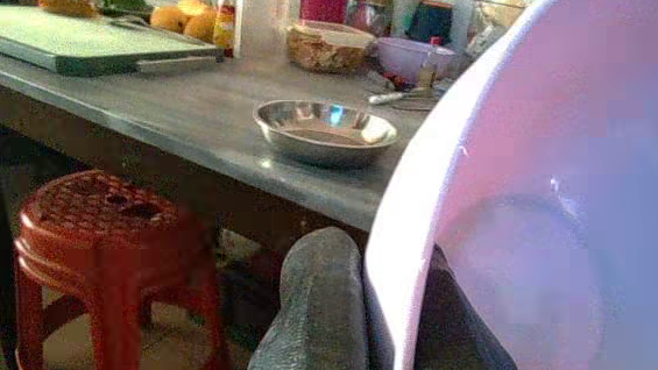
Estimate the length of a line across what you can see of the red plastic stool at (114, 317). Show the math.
True size ≈ 34.1 cm
Opposite edges: (18, 332), (217, 301)
Apparent size = sqrt((217 - 18)^2 + (332 - 301)^2) = 201 px
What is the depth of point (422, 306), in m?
0.07
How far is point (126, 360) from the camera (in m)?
0.72
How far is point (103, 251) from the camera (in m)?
0.67
